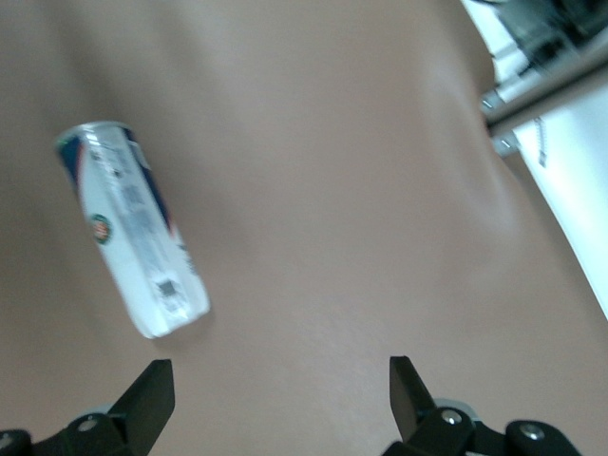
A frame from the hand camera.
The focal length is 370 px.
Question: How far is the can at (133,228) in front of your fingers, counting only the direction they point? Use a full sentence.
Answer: For the fingertips to be even with the can at (133,228), the arm must advance 189 millimetres.

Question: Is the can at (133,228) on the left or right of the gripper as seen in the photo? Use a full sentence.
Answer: With the gripper as reference, the can at (133,228) sits to the left.

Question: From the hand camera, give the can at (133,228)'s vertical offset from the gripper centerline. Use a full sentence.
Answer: Viewed through the wrist-mounted camera, the can at (133,228) is displaced vertically from the gripper's boresight by 39 millimetres up.

